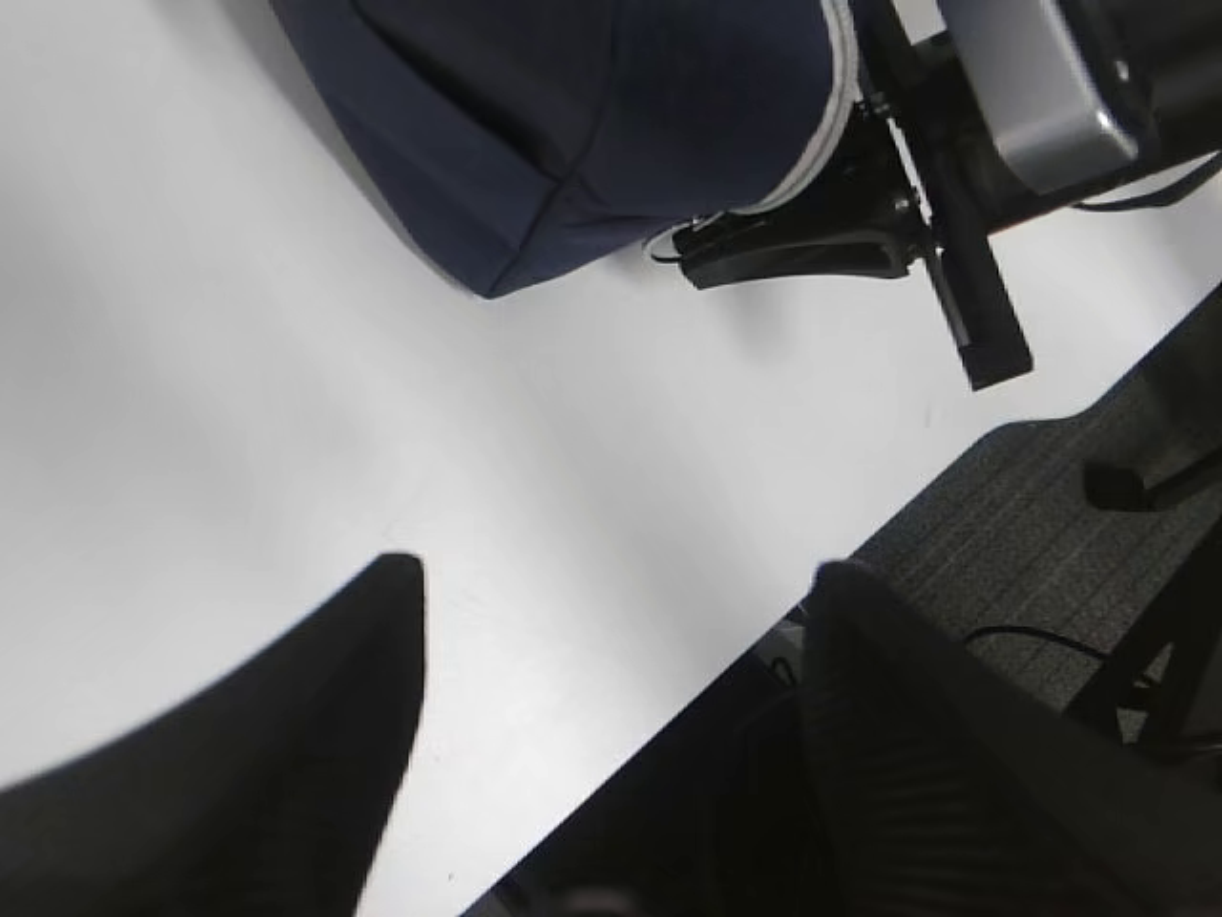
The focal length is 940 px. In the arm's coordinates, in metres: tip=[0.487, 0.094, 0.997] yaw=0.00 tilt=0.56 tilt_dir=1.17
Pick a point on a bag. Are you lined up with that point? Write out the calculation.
Bag: at (573, 115)
Going straight down, the gripper lands at: (470, 599)
Gap right in the picture ~ 0.007 m
Gap up in the picture ~ 0.115 m
Picture right, in the arm's axes = (cos(yaw), sin(yaw)) = (cos(0.00), sin(0.00)) = (1.000, 0.000)
Picture up, in the arm's axes = (-sin(yaw), cos(yaw)) = (0.000, 1.000)
Move = gap right * picture right + gap up * picture up = 0.007 * (1.000, 0.000) + 0.115 * (0.000, 1.000) = (0.007, 0.115) m
New position = tip + move = (0.487, 0.094) + (0.007, 0.115) = (0.494, 0.209) m
Length of the move = sqrt(0.007**2 + 0.115**2) = 0.115 m
Lined up (within 0.02 m)? 0.115 >= 0.02, so no
